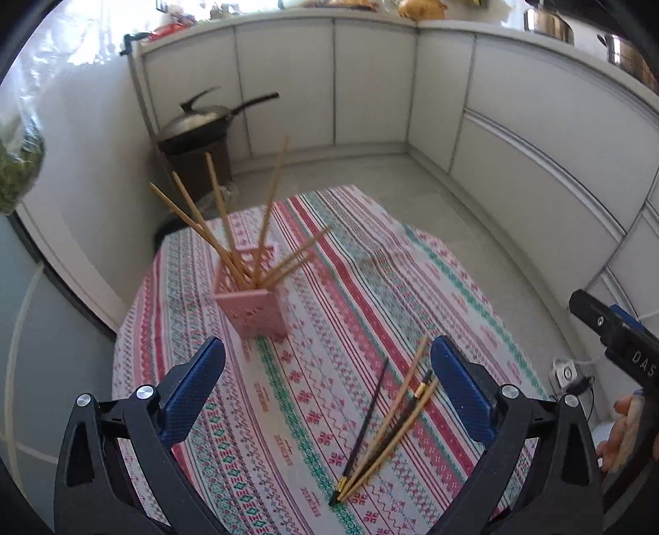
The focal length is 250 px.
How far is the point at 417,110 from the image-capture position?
1028 mm

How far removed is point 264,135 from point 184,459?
3.881ft

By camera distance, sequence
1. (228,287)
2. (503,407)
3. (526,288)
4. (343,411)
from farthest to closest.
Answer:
(526,288) → (228,287) → (343,411) → (503,407)

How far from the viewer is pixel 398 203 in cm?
97.4

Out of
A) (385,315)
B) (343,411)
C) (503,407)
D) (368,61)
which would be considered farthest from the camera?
(368,61)

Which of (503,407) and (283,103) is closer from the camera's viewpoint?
(503,407)

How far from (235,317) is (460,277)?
354 millimetres

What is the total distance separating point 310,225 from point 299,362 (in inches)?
10.13

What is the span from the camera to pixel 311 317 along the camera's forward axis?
0.350 meters

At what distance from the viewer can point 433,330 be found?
0.330 metres

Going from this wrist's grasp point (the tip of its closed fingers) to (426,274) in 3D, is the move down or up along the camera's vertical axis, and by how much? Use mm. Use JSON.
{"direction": "up", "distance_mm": 26}

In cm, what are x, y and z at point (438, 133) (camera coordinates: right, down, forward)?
(48.7, -60.6, 95.1)

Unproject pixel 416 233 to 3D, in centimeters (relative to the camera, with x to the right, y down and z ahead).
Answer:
(16.7, -6.9, 46.7)

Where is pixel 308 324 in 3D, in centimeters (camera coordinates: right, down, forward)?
(-2.9, 7.6, 34.4)

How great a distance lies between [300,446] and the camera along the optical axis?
235 mm

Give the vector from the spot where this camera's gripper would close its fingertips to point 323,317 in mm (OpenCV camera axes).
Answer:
(-8, 33, 219)

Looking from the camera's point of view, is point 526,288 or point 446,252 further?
point 526,288

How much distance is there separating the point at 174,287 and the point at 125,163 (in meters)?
0.577

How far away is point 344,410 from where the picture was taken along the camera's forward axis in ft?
0.867

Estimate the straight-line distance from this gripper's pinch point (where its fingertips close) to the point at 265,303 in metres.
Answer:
0.155

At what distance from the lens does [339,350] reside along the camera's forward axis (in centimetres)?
31.7

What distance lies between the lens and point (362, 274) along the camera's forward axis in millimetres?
396

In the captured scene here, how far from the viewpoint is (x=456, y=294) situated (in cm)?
36.8

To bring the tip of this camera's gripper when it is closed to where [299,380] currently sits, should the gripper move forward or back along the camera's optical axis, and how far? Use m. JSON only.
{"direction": "forward", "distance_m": 0.160}

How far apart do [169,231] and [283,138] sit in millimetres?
656

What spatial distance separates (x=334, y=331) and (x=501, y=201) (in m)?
0.783

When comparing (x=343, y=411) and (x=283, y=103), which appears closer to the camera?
(x=343, y=411)
